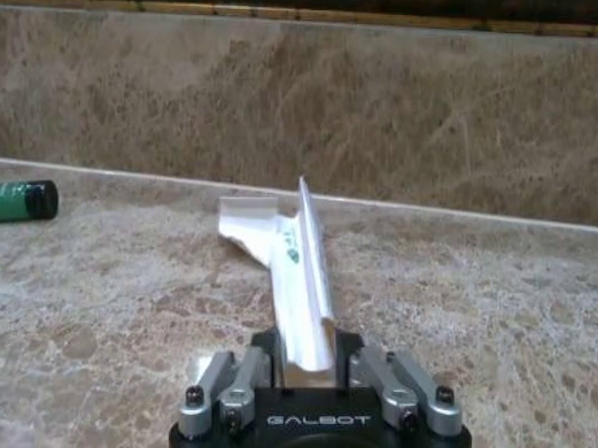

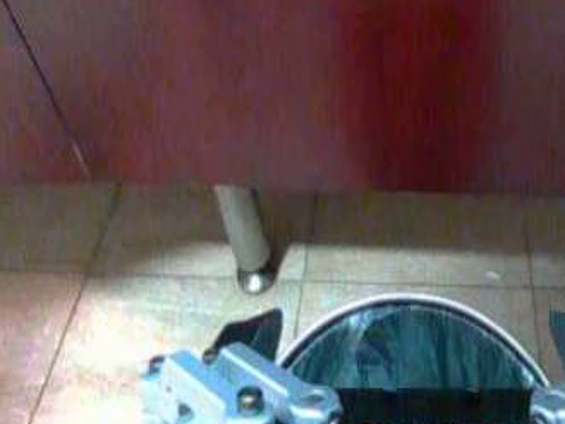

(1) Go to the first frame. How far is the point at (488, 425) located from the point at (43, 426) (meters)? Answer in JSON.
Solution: {"result_m": 0.233}
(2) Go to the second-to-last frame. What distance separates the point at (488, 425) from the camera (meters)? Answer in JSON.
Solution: {"result_m": 0.199}
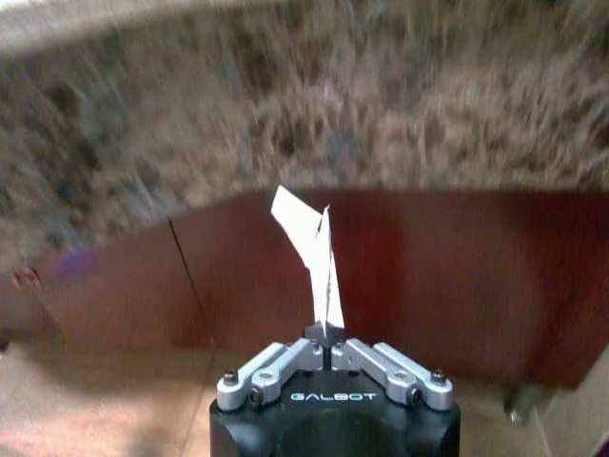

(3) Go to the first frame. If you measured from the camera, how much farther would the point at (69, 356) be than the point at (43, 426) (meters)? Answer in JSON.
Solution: {"result_m": 0.032}
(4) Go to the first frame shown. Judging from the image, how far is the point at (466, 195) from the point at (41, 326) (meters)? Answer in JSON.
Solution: {"result_m": 0.350}
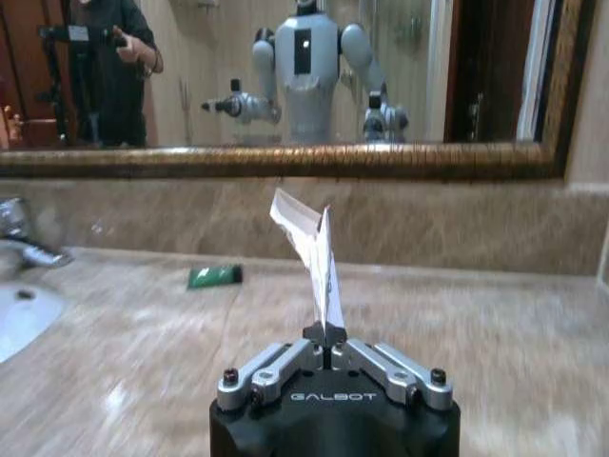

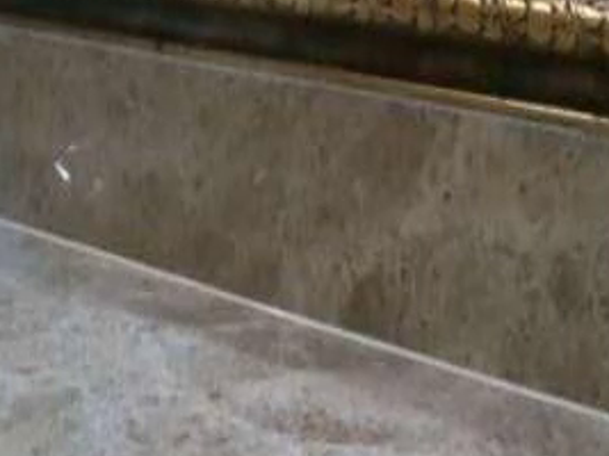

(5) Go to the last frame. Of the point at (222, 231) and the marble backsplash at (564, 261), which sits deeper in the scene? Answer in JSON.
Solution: {"result": "point at (222, 231)"}
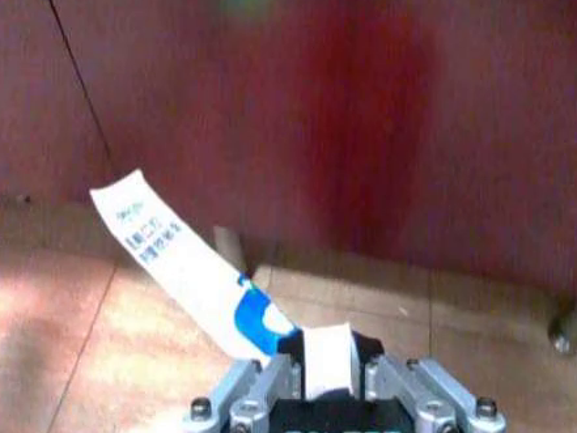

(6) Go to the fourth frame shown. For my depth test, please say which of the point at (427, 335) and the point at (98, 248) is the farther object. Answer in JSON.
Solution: {"result": "point at (98, 248)"}
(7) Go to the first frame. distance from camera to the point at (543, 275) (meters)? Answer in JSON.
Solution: {"result_m": 0.293}
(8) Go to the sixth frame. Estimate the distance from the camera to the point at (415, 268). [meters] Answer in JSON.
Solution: {"result_m": 0.789}
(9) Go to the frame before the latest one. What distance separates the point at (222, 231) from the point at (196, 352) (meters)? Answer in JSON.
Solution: {"result_m": 0.080}
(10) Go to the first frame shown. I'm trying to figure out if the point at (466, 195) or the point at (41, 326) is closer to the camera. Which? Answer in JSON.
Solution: {"result": "point at (41, 326)"}
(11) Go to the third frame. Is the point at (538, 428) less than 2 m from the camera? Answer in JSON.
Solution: {"result": true}
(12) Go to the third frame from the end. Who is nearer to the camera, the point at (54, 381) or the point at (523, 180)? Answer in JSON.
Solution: {"result": "point at (54, 381)"}
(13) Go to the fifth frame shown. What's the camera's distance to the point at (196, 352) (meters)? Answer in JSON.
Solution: {"result_m": 0.482}
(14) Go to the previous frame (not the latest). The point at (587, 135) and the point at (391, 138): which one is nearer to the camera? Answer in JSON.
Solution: {"result": "point at (587, 135)"}
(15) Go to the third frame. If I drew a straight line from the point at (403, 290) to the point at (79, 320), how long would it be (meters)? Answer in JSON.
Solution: {"result_m": 0.734}
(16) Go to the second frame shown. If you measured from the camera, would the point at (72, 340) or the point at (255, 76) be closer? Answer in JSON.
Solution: {"result": "point at (255, 76)"}
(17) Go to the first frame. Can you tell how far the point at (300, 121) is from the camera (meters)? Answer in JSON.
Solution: {"result_m": 0.349}
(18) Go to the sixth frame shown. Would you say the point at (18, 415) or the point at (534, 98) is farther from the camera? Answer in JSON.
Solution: {"result": "point at (18, 415)"}
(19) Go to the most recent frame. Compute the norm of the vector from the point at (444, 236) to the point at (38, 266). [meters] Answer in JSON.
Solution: {"result_m": 0.745}
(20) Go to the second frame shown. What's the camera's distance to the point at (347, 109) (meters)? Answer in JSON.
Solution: {"result_m": 0.491}
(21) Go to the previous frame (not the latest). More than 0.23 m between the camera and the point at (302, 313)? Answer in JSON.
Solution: {"result": true}
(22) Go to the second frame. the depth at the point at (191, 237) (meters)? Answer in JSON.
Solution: {"result_m": 0.820}
